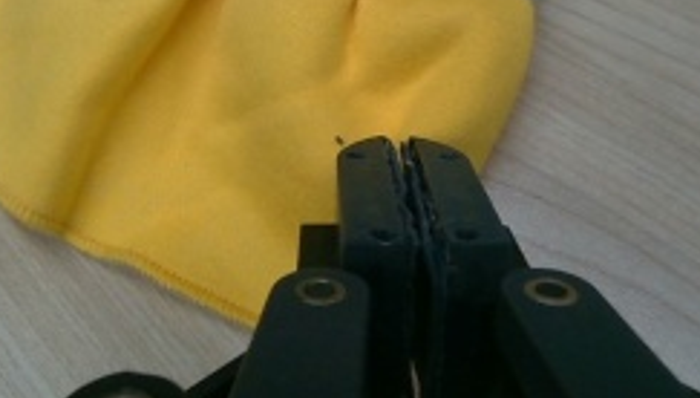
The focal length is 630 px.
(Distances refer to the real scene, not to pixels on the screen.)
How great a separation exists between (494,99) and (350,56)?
2.7 cm

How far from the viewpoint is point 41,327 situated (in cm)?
12.4

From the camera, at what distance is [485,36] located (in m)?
0.098

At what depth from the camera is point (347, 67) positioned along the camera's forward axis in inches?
4.36

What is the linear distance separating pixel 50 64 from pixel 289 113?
0.051m

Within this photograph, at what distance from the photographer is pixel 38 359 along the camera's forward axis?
12.2 cm

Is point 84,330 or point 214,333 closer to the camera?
point 214,333

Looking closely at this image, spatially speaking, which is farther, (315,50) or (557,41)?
(557,41)

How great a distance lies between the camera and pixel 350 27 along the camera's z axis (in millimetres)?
111

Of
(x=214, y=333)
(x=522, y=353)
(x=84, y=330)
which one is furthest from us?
(x=84, y=330)

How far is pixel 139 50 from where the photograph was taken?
118 millimetres

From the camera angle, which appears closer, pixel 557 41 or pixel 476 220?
pixel 476 220

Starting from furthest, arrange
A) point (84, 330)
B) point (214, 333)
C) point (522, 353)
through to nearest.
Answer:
1. point (84, 330)
2. point (214, 333)
3. point (522, 353)

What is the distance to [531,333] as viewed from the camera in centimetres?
6.2

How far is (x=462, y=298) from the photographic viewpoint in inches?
2.90

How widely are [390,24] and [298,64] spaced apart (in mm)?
17

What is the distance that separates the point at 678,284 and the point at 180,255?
85 millimetres

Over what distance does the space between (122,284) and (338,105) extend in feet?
0.178

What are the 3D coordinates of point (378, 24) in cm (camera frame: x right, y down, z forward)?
(0.5, -3.0, 10.7)

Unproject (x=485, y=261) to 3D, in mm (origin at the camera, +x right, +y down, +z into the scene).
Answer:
(16, 7, 73)

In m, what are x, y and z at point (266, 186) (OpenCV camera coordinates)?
(-0.014, -0.002, 0.105)

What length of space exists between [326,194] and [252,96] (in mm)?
24

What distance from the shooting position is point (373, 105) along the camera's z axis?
0.109 metres
